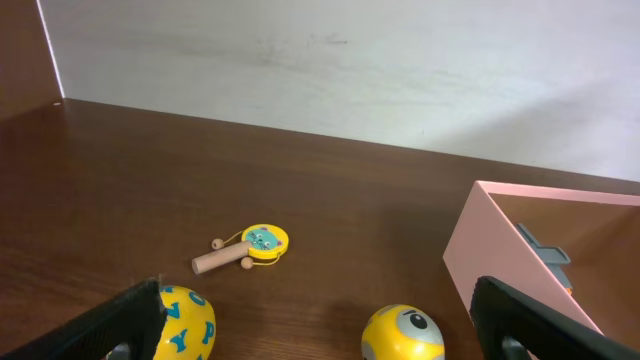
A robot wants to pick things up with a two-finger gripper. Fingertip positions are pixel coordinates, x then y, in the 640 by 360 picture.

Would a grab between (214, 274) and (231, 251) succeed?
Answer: No

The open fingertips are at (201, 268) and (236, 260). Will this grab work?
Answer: No

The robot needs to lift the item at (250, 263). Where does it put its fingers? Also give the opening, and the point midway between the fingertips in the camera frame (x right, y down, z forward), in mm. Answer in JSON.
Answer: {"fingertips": [[231, 236], [299, 240]], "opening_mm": 74, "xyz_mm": [-61, 63, 356]}

